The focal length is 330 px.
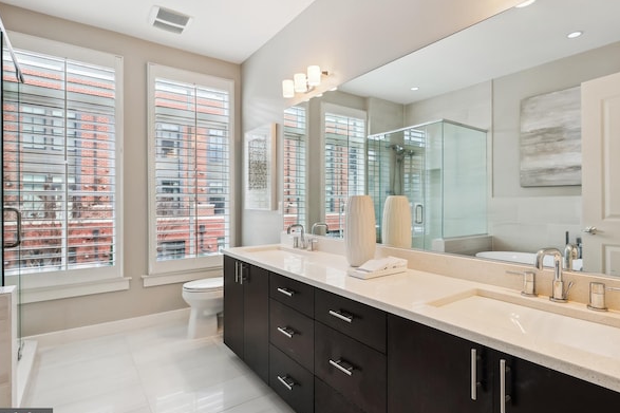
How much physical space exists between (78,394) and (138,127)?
224cm

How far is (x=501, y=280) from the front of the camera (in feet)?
4.75

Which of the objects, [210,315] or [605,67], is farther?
[210,315]

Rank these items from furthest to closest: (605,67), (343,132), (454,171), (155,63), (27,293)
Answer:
(155,63) → (27,293) → (343,132) → (454,171) → (605,67)

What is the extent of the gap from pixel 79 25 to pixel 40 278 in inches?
86.0

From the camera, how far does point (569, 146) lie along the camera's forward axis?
1.24 meters

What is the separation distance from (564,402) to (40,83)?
3738 mm

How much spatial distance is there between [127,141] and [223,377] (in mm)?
2284

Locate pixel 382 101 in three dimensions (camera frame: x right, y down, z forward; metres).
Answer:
(0.45, -0.65, 2.04)

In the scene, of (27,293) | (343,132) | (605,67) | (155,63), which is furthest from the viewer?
(155,63)

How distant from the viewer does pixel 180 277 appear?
3424mm

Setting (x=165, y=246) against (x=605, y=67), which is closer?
(x=605, y=67)

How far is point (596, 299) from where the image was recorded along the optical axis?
111 centimetres

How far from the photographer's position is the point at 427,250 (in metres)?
1.81

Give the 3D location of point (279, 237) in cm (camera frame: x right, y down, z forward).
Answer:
(-28, 28, 308)

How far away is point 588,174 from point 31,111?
364 centimetres

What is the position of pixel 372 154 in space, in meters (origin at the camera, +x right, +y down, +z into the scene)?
(0.40, -0.33, 2.10)

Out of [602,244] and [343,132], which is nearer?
[602,244]

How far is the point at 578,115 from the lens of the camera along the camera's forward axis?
122 cm

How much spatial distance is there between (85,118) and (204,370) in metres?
2.35

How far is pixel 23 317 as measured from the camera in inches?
109

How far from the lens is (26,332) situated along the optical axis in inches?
110

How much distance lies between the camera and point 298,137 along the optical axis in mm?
2810
